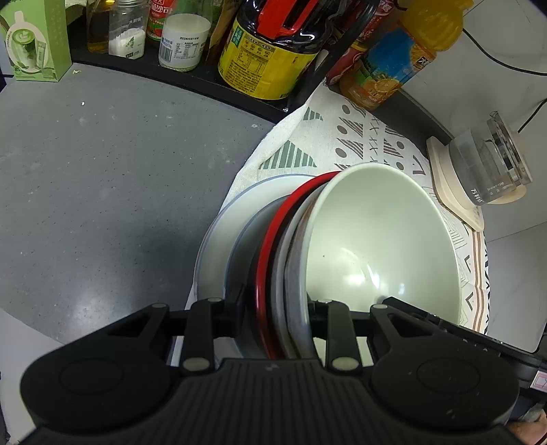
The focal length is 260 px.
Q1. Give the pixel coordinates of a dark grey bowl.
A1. 244,253

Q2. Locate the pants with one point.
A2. I can't see the pants here.

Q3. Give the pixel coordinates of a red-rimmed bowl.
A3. 269,246

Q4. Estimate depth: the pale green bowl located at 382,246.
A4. The pale green bowl located at 382,246 sits about 19.1 centimeters away.

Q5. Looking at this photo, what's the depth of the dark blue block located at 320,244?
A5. I don't see the dark blue block anywhere in the frame.

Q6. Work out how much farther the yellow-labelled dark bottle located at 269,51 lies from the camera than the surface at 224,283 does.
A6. I'd say 3.2 centimeters.

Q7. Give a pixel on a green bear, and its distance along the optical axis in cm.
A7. I'd need a view that shows the green bear, and this one doesn't.

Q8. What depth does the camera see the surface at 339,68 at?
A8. I'd estimate 32.9 centimeters.

